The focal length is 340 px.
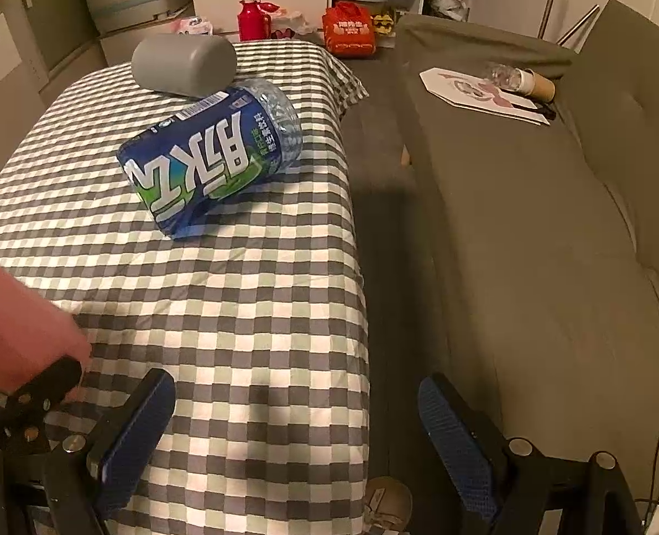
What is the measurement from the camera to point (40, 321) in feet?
0.405

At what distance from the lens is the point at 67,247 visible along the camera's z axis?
8.01 inches

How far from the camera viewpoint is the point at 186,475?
0.441ft

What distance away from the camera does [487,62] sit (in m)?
0.769

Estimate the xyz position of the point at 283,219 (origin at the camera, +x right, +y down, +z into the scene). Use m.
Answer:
(-0.030, -0.032, 0.221)

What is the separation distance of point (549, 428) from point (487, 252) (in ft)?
0.919

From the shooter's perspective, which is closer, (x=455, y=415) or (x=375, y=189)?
(x=455, y=415)

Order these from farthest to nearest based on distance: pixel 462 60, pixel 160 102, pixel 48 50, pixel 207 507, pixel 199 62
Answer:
1. pixel 48 50
2. pixel 462 60
3. pixel 160 102
4. pixel 199 62
5. pixel 207 507

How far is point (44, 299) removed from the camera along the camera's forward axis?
0.442 ft

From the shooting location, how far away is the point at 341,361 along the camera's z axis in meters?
0.173

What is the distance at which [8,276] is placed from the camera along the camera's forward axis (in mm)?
107

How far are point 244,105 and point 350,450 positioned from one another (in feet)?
0.659

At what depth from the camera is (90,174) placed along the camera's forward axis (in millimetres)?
247

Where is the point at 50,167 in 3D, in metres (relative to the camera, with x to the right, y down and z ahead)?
(-0.288, -0.110, 0.256)

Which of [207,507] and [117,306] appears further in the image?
[117,306]

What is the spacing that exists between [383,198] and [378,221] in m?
0.095

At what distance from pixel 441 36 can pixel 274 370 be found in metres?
0.954
